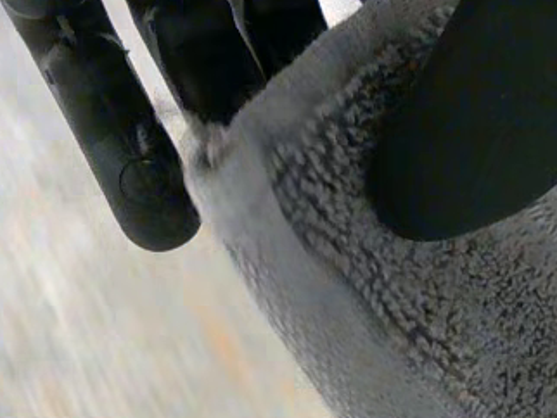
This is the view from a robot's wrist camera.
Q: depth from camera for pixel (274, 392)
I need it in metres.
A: 0.534 m
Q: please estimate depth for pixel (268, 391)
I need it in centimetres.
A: 53.6 cm
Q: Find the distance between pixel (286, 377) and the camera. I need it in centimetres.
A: 53.7 cm
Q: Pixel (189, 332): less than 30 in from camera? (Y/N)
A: Y
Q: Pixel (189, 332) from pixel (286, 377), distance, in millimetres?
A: 93 mm
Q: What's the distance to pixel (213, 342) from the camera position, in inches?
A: 22.2 in
